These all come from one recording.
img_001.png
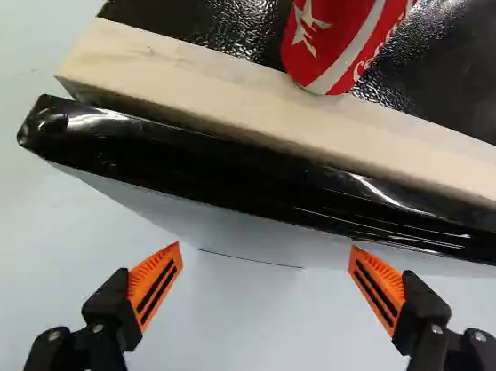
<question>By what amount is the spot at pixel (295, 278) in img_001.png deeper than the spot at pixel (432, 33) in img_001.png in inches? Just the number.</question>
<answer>26.4</answer>
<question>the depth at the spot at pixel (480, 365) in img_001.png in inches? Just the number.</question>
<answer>2.8</answer>
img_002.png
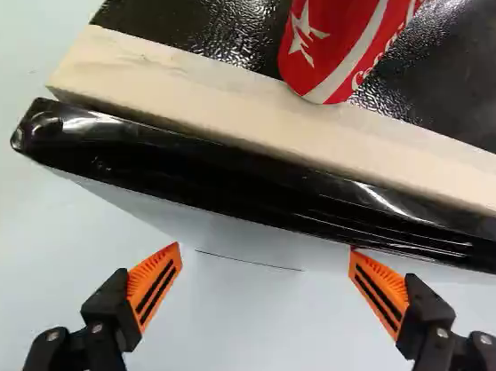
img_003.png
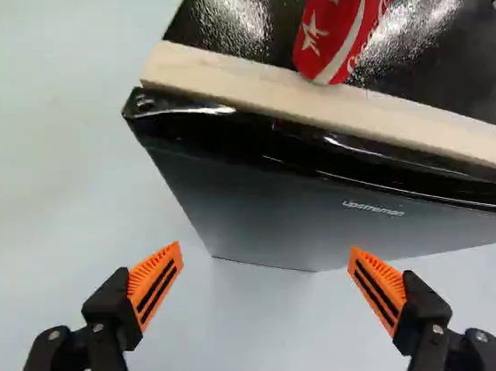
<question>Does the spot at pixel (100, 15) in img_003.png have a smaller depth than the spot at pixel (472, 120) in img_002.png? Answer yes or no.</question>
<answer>No</answer>
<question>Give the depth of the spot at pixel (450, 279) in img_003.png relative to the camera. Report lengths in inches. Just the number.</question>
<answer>35.9</answer>
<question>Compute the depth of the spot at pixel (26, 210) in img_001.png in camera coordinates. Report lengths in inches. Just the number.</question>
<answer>33.3</answer>
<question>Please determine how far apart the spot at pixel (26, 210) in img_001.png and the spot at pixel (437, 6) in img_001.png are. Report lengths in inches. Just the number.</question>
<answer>48.9</answer>
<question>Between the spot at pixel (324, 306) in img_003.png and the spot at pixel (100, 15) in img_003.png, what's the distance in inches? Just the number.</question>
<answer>83.5</answer>
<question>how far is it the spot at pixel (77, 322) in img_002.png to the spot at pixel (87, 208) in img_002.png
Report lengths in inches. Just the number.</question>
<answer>16.3</answer>
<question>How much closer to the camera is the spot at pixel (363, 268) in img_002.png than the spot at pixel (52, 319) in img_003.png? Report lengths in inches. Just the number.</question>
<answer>24.0</answer>
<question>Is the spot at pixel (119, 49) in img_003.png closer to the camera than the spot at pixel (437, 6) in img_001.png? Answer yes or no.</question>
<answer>No</answer>
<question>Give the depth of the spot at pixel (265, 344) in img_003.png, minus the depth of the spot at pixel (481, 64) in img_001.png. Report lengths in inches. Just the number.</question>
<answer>22.2</answer>
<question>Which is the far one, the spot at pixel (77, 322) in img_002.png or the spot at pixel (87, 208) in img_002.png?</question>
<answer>spot at pixel (87, 208) in img_002.png</answer>
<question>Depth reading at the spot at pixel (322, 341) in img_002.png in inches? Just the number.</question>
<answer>31.0</answer>
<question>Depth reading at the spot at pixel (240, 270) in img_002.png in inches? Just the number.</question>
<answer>33.8</answer>
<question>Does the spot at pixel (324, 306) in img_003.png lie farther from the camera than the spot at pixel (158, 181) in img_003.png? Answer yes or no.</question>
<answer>No</answer>
